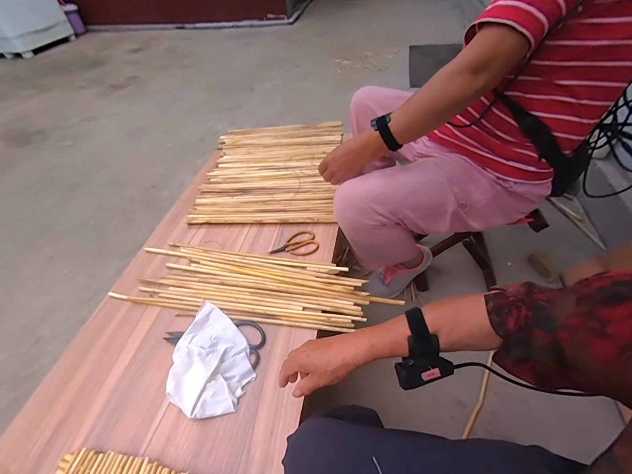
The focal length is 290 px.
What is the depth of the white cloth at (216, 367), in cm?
55.6
